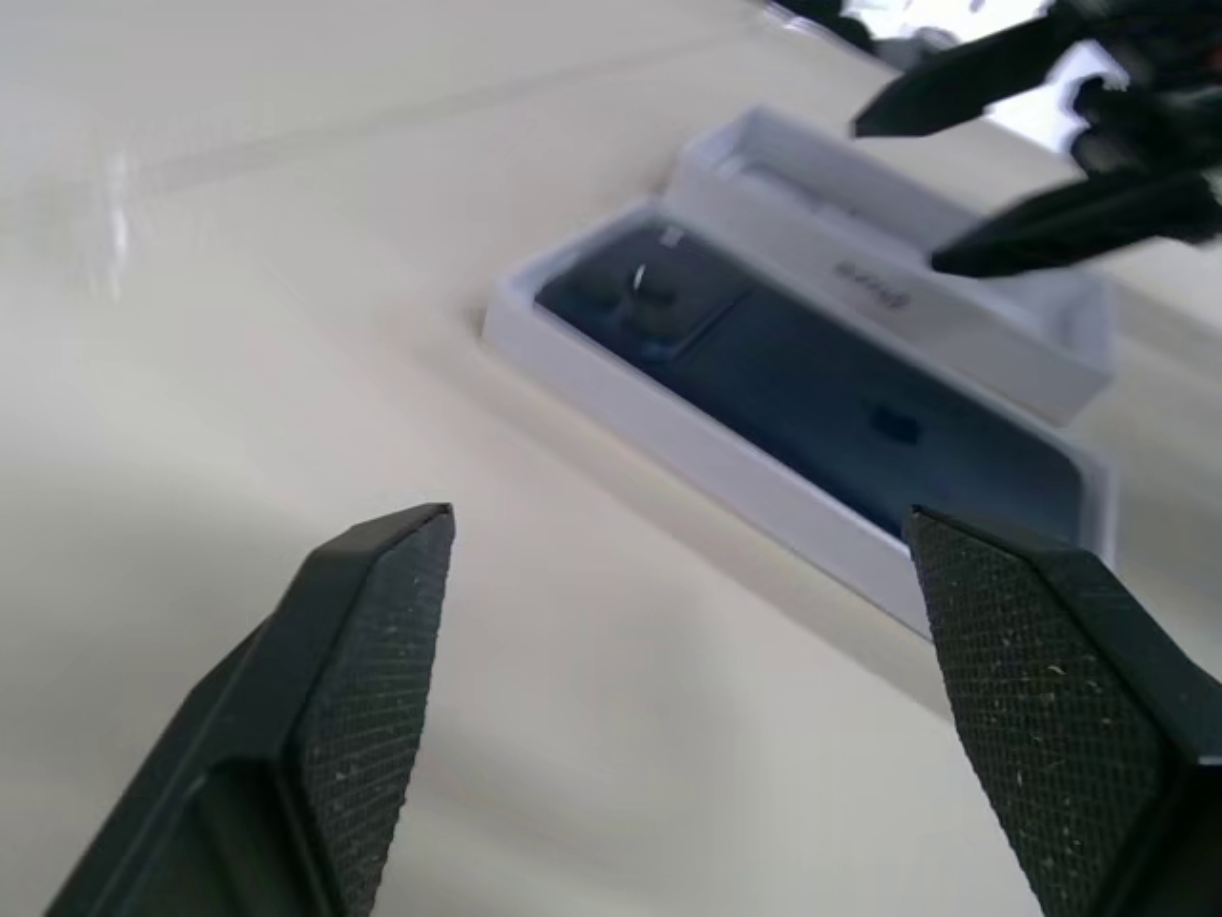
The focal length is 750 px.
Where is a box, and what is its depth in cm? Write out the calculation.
Location: (1020, 333)
Endpoints: (686, 148), (1112, 373)
Apparent span = sqrt((1112 - 686)^2 + (373 - 148)^2) = 482 px
Physical span: about 19.0 cm
Depth = focal length * physical span / apparent span = 750 * 19.0 / 482 = 29.6 cm
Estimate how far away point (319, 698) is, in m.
0.06
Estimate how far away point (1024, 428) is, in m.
0.25
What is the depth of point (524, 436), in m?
0.20
